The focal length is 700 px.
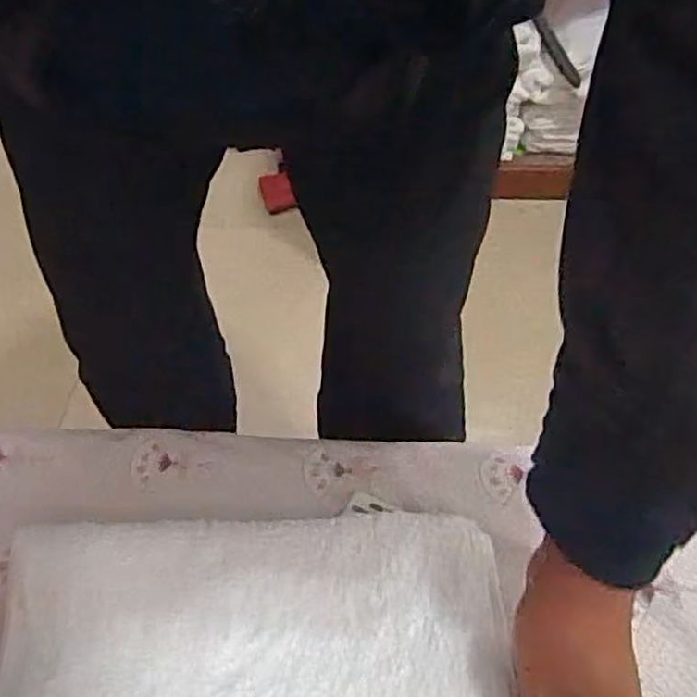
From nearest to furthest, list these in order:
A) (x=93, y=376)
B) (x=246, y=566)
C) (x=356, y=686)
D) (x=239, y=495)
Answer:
(x=356, y=686) → (x=246, y=566) → (x=239, y=495) → (x=93, y=376)

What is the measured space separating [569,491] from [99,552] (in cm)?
32.0

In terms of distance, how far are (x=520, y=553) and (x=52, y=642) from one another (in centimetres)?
34.7

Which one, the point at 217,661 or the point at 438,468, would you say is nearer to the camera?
the point at 217,661

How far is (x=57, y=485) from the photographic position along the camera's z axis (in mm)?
592

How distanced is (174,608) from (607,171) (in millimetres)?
377

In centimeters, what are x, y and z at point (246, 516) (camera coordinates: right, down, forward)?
(-8.4, 13.8, 57.0)

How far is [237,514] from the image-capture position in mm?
572

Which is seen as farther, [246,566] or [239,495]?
[239,495]

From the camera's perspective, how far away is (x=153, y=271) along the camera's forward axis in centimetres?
62.7

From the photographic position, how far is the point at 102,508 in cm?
57.9

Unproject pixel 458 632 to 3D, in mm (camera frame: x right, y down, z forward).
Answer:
(72, 188, 465)

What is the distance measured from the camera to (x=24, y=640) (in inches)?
17.71

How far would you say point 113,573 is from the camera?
476 mm

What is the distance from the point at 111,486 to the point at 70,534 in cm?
10.2

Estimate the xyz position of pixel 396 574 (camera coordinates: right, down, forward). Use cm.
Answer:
(3.3, 15.9, 49.1)

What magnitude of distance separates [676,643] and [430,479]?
0.21 m

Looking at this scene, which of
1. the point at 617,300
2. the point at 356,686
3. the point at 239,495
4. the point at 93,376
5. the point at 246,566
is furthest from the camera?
the point at 93,376

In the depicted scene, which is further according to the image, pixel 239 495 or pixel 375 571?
pixel 239 495

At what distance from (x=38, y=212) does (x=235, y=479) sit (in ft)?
0.93

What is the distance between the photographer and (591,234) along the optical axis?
12.66 inches

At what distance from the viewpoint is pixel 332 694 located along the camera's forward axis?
0.44 metres

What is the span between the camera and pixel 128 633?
0.46 metres
